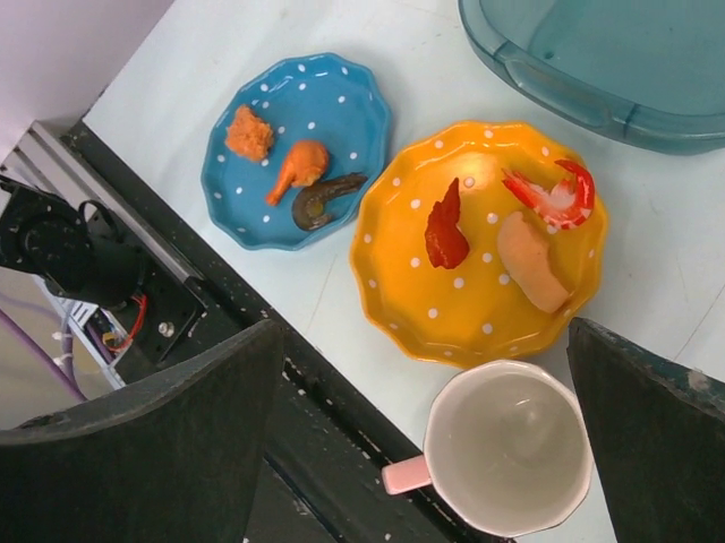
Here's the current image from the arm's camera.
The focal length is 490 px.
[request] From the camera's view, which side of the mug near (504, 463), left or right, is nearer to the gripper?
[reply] Left
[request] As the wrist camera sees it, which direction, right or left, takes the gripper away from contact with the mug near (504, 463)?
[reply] Left
